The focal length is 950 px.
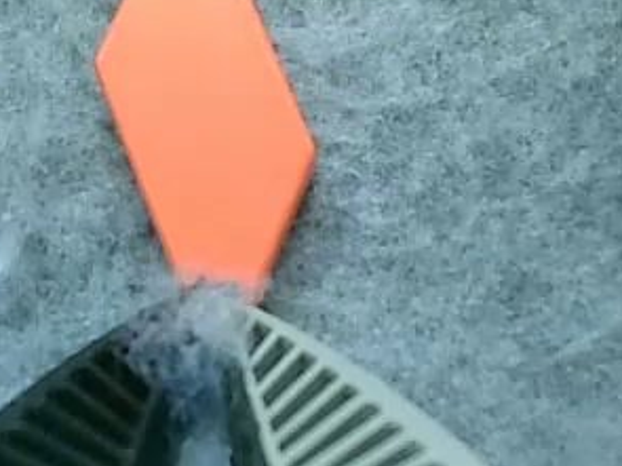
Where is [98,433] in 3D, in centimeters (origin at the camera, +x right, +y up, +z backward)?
(-2.3, -2.2, -10.4)

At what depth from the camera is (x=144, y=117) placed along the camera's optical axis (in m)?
0.131

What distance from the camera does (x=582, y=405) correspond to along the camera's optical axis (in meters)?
0.136

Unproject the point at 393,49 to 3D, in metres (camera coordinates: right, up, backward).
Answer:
(0.012, 0.027, -0.142)

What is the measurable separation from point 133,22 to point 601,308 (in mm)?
78

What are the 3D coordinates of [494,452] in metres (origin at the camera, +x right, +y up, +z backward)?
(0.025, -0.030, -0.136)

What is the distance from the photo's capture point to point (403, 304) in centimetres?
13.8

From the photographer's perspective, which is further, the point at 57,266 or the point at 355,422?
the point at 57,266

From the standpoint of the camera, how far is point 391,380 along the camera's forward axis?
136 millimetres

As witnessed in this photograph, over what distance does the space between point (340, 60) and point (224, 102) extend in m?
0.021

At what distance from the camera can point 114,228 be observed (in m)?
0.139

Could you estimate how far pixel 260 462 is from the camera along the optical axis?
0.325ft

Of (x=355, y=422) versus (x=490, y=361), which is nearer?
(x=355, y=422)

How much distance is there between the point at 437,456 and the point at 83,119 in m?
0.076

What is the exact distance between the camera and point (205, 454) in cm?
13.4

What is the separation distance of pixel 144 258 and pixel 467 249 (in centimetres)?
4.7

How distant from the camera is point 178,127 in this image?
131 millimetres

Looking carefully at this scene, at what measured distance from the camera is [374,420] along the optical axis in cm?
10.1

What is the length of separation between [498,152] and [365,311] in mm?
30

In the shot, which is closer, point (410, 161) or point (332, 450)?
point (332, 450)

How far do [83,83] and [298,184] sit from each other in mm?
38
